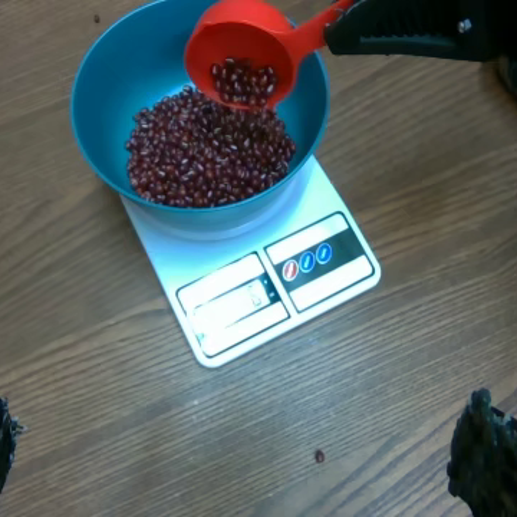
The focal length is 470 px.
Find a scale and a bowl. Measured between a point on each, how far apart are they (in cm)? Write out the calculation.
Scale: at (256, 275), depth: about 34.8 cm
Bowl: at (131, 71), depth: about 34.7 cm
Gap in the image plane: about 17.8 cm
Depth gap = 34.8 - 34.7 = 0.1 cm
Straight-line distance = sqrt(gap in the image plane^2 + depth gap^2) = sqrt(17.8^2 + 0.1^2) = 17.8 cm
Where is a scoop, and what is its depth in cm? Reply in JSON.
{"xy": [243, 30], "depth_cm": 24.3}
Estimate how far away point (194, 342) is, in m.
0.34
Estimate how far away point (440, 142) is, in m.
0.40
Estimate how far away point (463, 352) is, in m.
0.35
